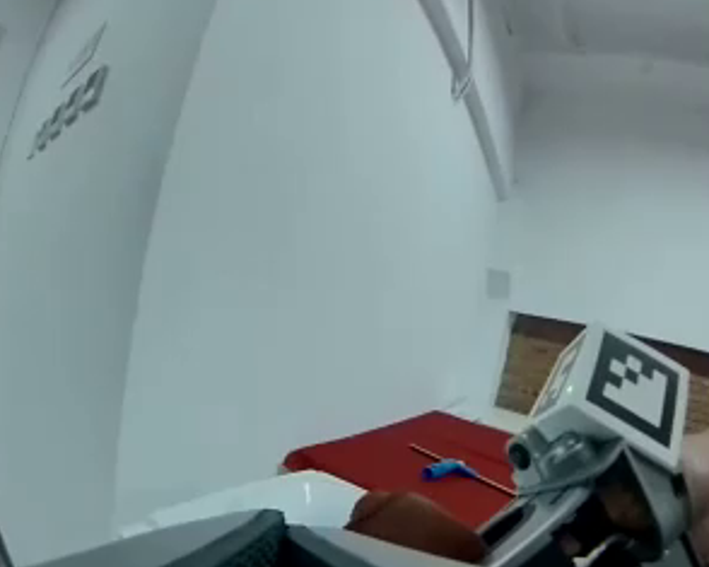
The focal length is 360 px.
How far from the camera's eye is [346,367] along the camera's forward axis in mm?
853

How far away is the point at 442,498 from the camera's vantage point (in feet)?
2.103

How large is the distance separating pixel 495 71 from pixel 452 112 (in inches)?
26.16

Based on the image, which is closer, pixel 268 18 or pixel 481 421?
pixel 268 18

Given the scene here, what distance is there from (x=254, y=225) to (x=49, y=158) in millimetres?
683

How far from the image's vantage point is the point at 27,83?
1.303 metres

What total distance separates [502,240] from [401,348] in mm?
1667

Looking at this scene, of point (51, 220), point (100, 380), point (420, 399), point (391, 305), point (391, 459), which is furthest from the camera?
point (420, 399)

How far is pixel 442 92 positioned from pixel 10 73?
7.125 ft

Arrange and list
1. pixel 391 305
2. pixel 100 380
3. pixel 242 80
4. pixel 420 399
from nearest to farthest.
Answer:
pixel 100 380, pixel 242 80, pixel 391 305, pixel 420 399

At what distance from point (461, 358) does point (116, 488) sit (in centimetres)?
181.8

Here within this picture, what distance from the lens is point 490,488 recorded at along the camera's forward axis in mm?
745

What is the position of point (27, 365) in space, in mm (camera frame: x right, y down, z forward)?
(-716, 155, 592)

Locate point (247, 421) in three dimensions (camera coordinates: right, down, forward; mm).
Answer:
(-180, 234, 572)

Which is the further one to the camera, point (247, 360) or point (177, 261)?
point (247, 360)

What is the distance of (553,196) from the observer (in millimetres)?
2403

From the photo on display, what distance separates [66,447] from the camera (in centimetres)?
43.7

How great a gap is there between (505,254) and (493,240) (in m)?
0.191

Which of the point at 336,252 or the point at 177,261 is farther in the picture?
the point at 336,252

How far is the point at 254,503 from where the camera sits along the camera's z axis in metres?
0.275

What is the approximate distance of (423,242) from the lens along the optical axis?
47.56 inches

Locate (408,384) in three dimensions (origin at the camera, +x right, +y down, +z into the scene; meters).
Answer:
(0.197, 0.349, 1.257)

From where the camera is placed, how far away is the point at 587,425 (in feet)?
0.553
